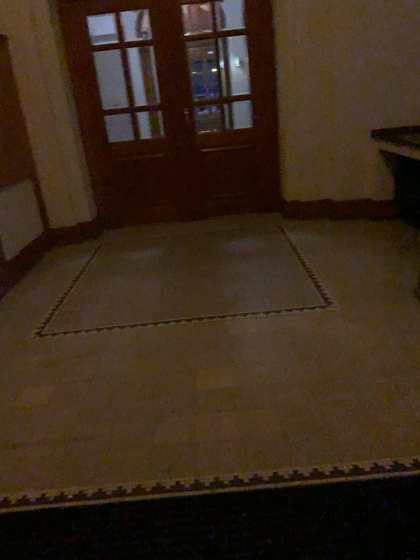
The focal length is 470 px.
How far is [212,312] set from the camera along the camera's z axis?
3.37m

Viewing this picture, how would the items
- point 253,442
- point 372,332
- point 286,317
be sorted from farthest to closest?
point 286,317 → point 372,332 → point 253,442

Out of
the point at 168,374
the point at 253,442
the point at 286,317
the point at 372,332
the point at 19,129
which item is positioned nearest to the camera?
the point at 253,442

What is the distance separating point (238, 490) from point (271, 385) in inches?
28.8

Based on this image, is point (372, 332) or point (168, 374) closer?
point (168, 374)

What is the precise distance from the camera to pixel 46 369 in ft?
9.36

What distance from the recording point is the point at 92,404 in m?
2.45

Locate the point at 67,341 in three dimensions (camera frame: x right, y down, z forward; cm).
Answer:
(-96, 46, 318)

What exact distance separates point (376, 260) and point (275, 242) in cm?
110

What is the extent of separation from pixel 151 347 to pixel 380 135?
3436 mm

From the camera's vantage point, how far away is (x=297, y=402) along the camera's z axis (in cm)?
231

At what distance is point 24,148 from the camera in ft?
15.5

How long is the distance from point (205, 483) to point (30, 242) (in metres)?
3.58

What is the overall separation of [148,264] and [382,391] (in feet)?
8.94

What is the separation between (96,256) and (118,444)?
3.10 metres

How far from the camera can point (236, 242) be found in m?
4.91

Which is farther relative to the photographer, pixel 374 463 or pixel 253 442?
pixel 253 442

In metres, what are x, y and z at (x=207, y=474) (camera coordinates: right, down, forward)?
(0.00, 0.82, 1.91)

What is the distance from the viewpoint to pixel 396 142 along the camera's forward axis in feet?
15.4

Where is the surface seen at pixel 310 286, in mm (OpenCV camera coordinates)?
(791, 99, 3629)

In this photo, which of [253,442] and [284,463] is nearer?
[284,463]

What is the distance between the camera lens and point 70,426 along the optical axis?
7.54ft

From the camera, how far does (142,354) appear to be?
290 cm
